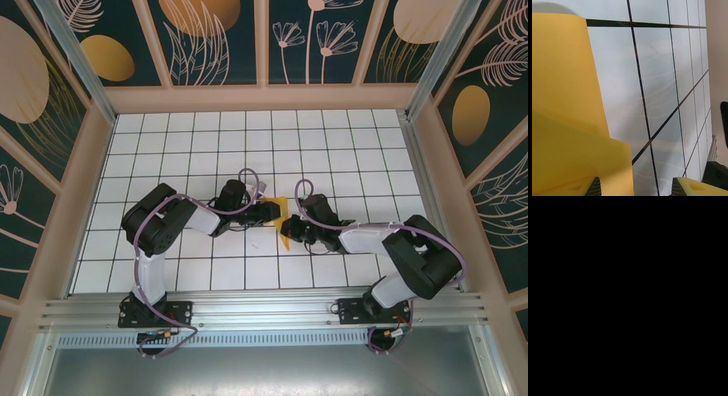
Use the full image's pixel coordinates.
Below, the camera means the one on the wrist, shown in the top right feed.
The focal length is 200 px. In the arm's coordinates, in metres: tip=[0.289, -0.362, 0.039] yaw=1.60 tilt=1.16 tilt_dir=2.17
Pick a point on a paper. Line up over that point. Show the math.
Paper: pixel (538, 91)
Where the gripper would land: (604, 181)
Offset right in the image ≈ -0.032 m
Offset up in the image ≈ 0.042 m
Image right, in the arm's axes = (cos(yaw), sin(yaw)) = (cos(1.60), sin(1.60)) = (-0.029, 1.000)
Image up, in the arm's axes = (-sin(yaw), cos(yaw)) = (-1.000, -0.029)
Move = offset right × image right + offset up × image up = -0.032 × (-0.029, 1.000) + 0.042 × (-1.000, -0.029) = (-0.041, -0.033) m
New position = tip + move = (0.289, -0.362) + (-0.041, -0.033) = (0.248, -0.395) m
Distance to move = √((-0.041)² + (-0.033)²) = 0.053 m
Lined up to begin with (within 0.02 m)? 0.053 ≥ 0.02, so no
